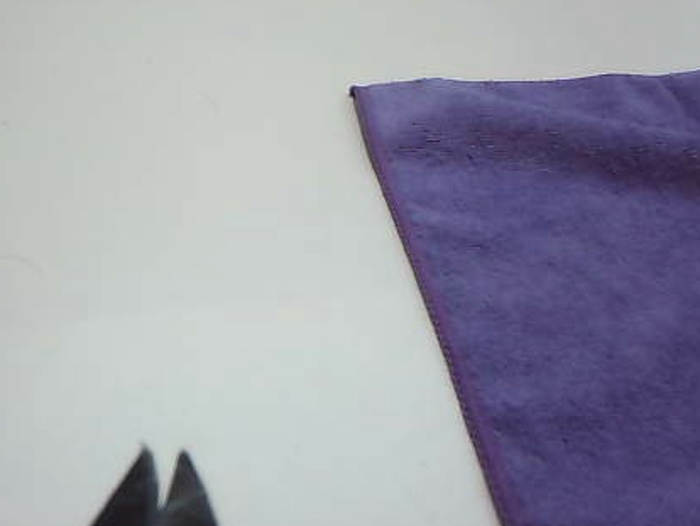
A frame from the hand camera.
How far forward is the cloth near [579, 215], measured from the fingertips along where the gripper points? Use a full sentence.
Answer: Moving straight along its axis, the tool tip reaches the level of the cloth near [579, 215] after 6.9 inches.
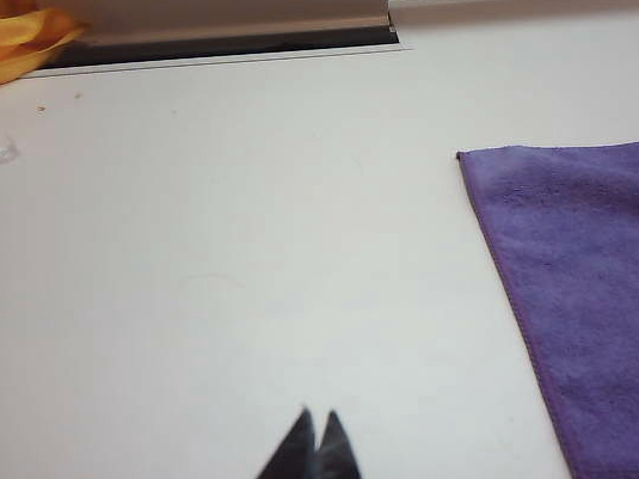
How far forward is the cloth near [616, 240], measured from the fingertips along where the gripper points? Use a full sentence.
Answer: Moving straight along its axis, the tool tip reaches the level of the cloth near [616, 240] after 6.9 inches.
